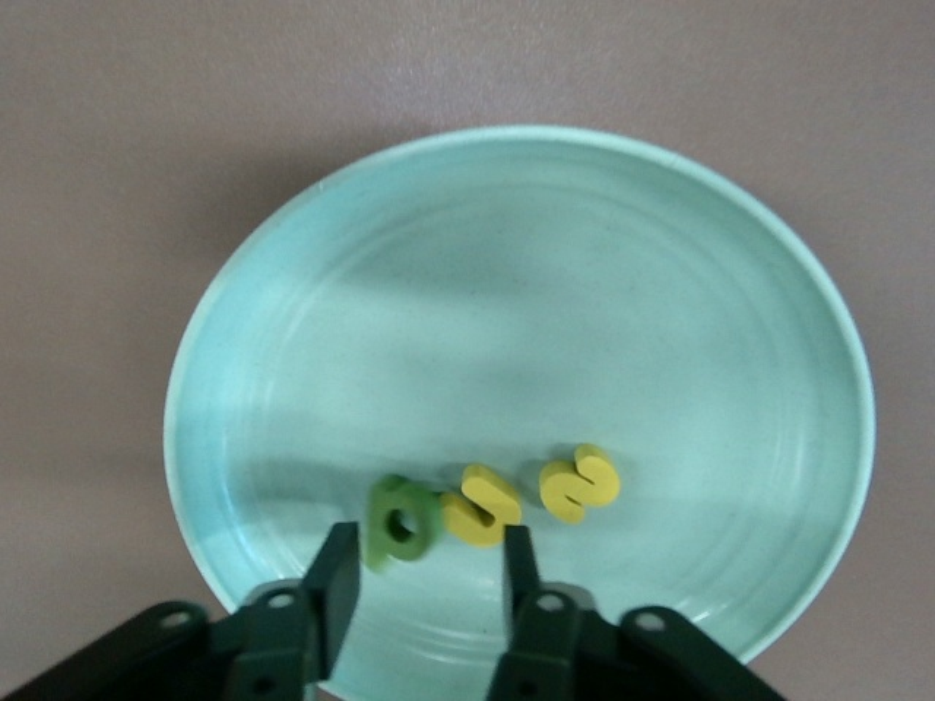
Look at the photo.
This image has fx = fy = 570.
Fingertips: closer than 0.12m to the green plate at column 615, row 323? yes
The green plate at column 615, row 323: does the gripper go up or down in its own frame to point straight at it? up
